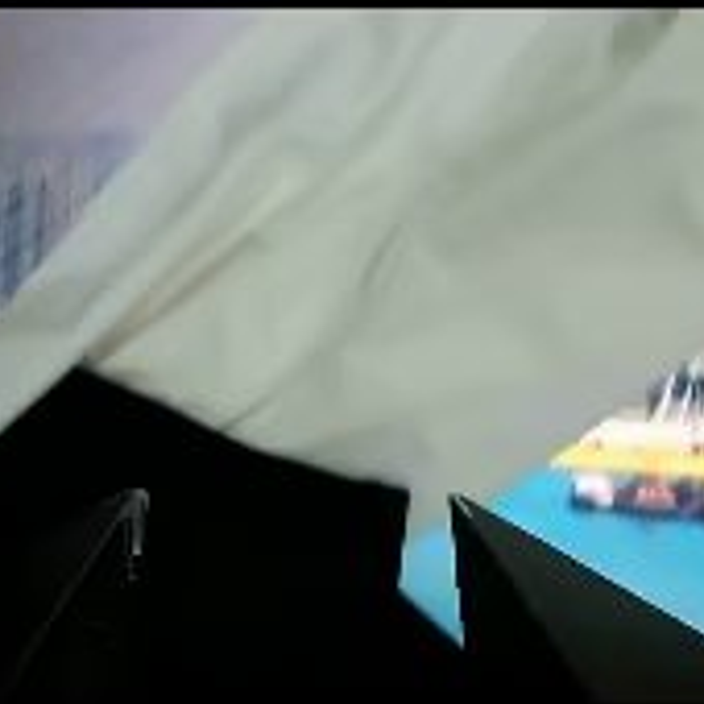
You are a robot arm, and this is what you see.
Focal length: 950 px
Q: If I drew a straight line from point (x=35, y=105) to point (x=43, y=155), how long would it be (centimetres)?
A: Approximately 2.7 cm
Q: If I drew a straight line from point (x=118, y=151) to point (x=31, y=60), how long would it be (centimetres)?
A: Approximately 7.3 cm
Q: If I drew a straight line from point (x=113, y=159) to point (x=126, y=64), how long would it be (centimetres)?
A: Approximately 4.8 cm
Q: From where this photo was taken, how far away is point (x=43, y=155) (centimetres)?
A: Approximately 49.7 cm
Q: Estimate the distance between the camera and point (x=113, y=159). (Unit: centimetres)
A: Approximately 48.2 cm
Q: Let me know the depth of point (x=126, y=64). (Unit: centimetres)
A: Approximately 48.1 cm
Q: depth from camera for point (x=130, y=142)
(Unit: centimetres)
A: Approximately 48.0 cm
Q: From where this photo was taken, how far away is point (x=31, y=60) (centimetres)?
A: Approximately 49.8 cm
